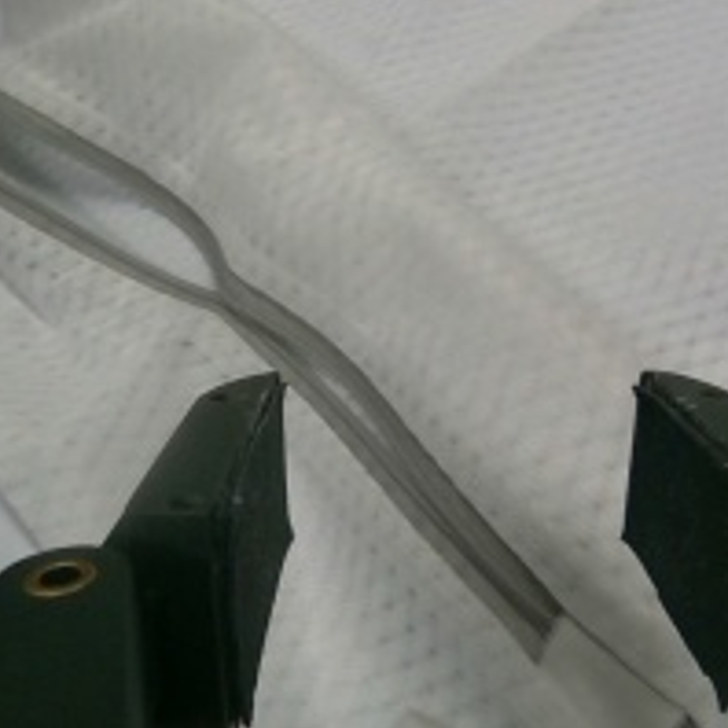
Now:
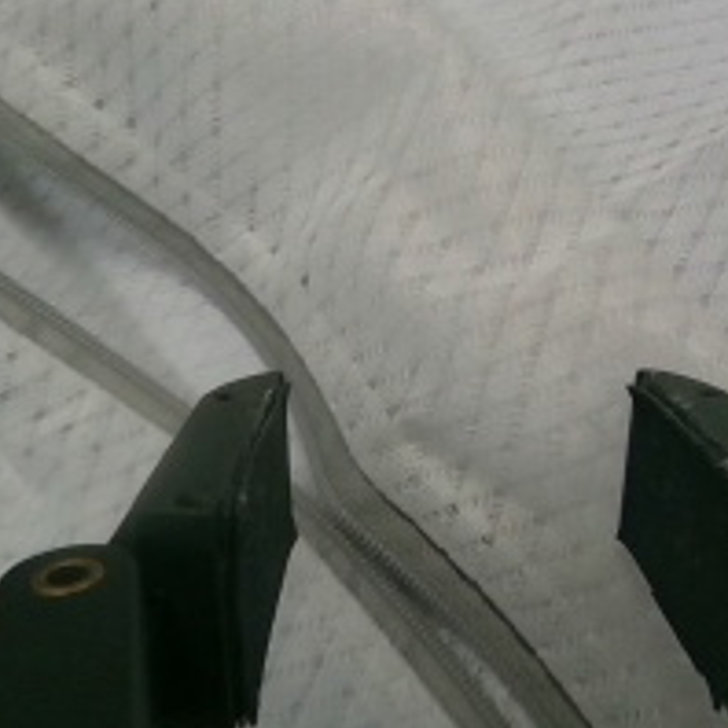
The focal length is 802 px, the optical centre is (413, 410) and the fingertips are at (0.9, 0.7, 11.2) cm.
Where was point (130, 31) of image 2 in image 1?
[94, 51]
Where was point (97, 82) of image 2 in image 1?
[77, 85]
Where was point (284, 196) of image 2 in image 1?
[193, 135]
